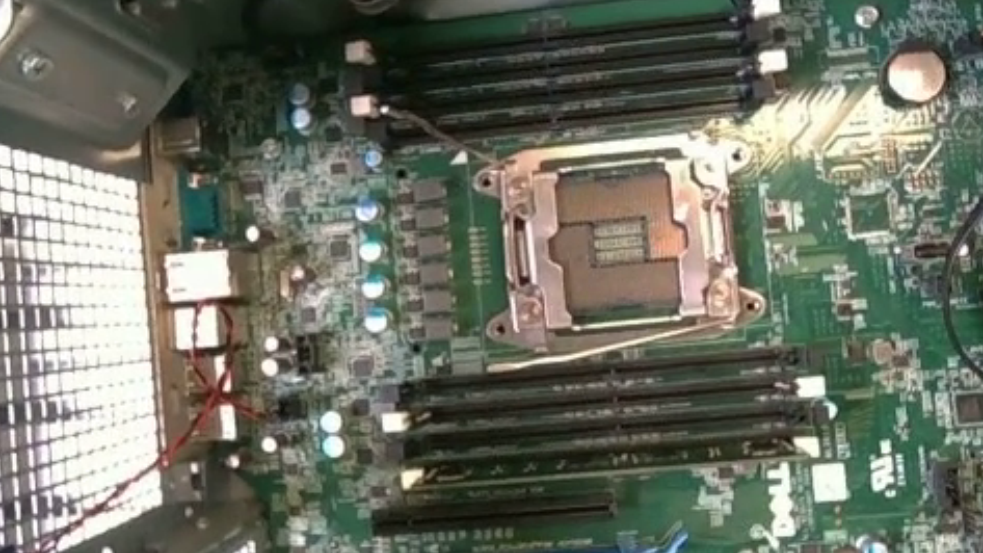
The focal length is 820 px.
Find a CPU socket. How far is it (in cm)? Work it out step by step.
Location: (616, 227)
Edge pixels: (505, 252), (730, 227)
Size in the image = √((730 - 505)² + (252 - 227)²) = 226 px
Actual size ≈ 8.3 cm
Distance = focal length × actual size / size in the image = 820 × 8.3 / 226 = 30.1 cm
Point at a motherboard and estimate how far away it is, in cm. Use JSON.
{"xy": [574, 281], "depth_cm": 30.3}
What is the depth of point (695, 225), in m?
0.298
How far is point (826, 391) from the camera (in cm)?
29.7
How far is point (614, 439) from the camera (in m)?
0.301
